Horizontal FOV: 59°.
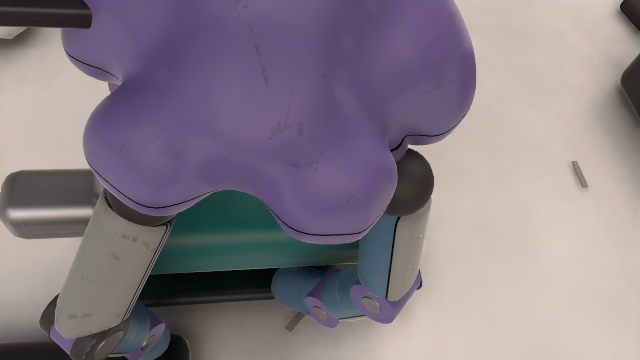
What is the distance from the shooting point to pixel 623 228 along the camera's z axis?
1.213 ft

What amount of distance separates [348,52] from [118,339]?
130 millimetres

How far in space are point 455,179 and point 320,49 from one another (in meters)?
0.251

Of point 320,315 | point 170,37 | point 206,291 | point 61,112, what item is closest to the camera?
point 170,37

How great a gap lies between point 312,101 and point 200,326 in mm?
199

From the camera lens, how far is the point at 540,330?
1.069ft

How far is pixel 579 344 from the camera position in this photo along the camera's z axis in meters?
0.325

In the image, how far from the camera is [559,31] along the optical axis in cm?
46.0

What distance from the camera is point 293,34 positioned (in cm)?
13.5

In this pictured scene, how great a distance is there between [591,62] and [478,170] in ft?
0.506

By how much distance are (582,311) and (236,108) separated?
0.283 metres

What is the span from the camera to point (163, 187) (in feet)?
0.489

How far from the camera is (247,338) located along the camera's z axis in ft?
0.987

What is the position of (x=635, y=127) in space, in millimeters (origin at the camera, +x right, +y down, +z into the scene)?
(232, -39, 417)

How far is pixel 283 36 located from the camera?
0.134 meters

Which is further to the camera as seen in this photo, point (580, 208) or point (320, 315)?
point (580, 208)

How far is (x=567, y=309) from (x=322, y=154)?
25.3cm

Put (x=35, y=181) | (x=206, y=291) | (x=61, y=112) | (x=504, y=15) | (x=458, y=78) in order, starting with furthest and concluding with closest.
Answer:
1. (x=504, y=15)
2. (x=61, y=112)
3. (x=206, y=291)
4. (x=35, y=181)
5. (x=458, y=78)

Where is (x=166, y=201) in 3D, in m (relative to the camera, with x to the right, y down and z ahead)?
(-0.041, 0.006, 0.153)

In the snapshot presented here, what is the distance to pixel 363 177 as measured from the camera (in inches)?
5.89

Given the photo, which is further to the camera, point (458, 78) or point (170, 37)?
point (458, 78)

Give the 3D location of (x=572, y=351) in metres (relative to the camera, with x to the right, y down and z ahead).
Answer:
(0.143, 0.097, 0.322)

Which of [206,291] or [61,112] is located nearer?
[206,291]
